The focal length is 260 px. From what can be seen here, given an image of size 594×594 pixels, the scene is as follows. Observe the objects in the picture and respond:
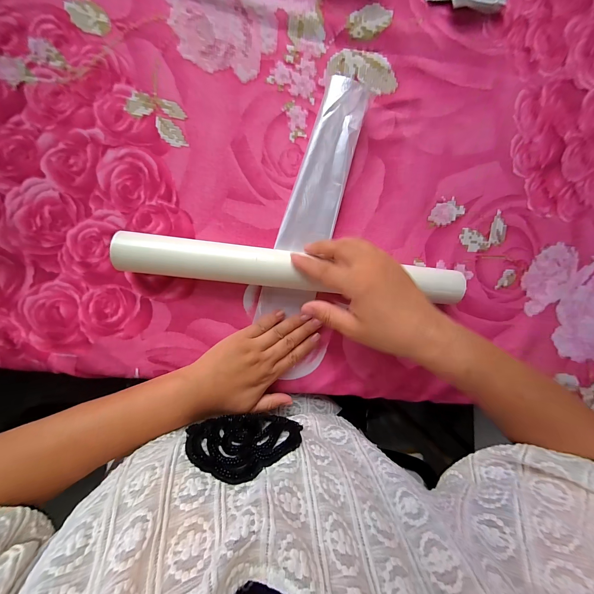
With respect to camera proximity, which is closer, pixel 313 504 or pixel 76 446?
pixel 313 504

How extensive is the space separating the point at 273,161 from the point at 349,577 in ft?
1.13

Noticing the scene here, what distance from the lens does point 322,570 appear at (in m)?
0.16

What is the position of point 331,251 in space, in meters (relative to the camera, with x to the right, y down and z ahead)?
(0.032, -0.043, 0.248)

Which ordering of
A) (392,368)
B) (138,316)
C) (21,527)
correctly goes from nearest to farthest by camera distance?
(21,527)
(138,316)
(392,368)

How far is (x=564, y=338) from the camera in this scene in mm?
342

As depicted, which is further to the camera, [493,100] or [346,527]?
[493,100]

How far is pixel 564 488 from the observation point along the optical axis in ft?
0.66

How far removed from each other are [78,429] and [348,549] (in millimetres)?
227

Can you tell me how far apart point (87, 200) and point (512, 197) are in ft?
1.58

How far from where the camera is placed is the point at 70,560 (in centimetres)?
14.8

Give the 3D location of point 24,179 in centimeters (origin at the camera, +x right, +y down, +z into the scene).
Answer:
(-27.4, -11.8, 26.4)

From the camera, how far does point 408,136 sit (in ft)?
0.98

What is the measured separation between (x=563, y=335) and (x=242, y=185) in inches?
17.55

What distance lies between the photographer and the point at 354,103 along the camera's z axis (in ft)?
0.88

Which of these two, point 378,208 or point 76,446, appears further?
point 378,208

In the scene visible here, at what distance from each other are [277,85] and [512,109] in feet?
0.90

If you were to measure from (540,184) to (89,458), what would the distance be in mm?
547

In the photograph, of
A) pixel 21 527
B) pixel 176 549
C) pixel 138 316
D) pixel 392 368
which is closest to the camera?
pixel 176 549

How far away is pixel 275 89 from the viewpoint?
28.0 cm

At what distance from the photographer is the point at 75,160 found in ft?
0.87

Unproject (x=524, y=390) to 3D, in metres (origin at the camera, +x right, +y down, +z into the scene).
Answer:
(0.192, 0.079, 0.222)

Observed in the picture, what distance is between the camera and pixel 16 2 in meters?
0.24
